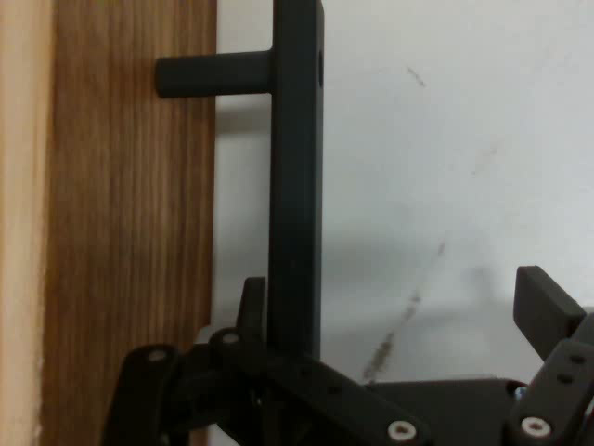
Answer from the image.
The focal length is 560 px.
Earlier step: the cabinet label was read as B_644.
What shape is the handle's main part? A long, straight bar
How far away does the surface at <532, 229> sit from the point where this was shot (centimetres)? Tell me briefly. I'd estimate 21.3 centimetres.
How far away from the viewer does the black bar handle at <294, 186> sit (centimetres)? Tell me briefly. About 16.6 centimetres from the camera.
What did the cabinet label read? B_644
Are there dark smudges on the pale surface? Yes, there are.
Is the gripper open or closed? The gripper's jaws are open.
